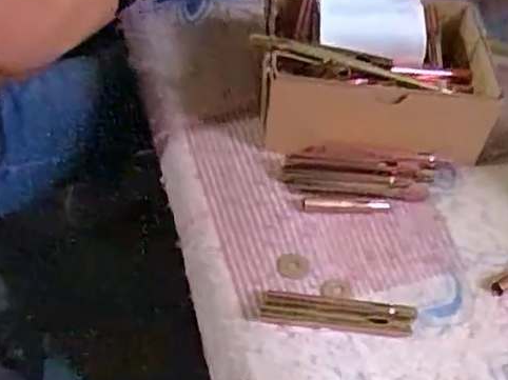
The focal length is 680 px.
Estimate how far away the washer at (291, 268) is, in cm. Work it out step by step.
Endpoints: (276, 266), (309, 266)
True span ≈ 2.4 cm
Span in the image = 309 − 276 = 33 px
Distance = focal length × true span ÷ span in the image = 680 × 2.4 ÷ 33 = 49.5 cm
